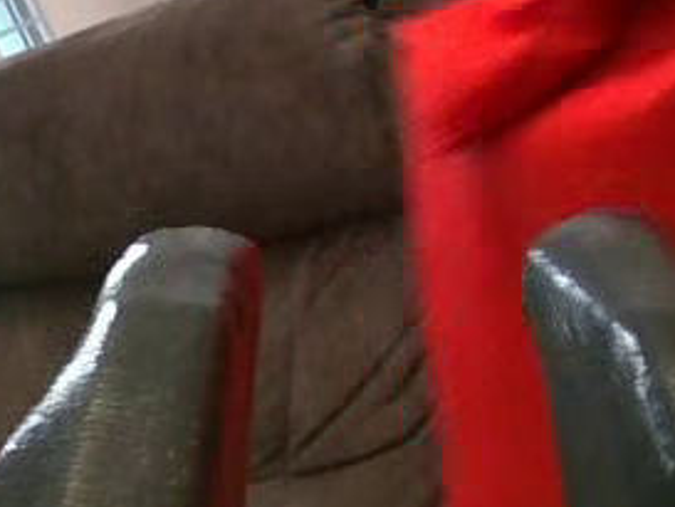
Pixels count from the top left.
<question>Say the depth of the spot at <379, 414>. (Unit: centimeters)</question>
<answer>77.4</answer>
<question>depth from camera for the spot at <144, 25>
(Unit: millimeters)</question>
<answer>806</answer>
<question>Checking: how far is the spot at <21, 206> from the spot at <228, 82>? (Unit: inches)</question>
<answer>9.3</answer>
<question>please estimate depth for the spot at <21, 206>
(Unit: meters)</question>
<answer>0.863</answer>
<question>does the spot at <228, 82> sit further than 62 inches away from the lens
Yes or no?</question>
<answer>No</answer>
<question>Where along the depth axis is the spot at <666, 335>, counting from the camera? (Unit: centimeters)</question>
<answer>7.4</answer>
